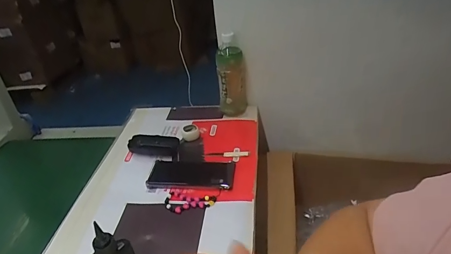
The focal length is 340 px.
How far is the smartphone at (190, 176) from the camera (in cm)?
67.3
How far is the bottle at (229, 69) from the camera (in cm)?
81.9
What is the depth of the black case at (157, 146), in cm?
75.0
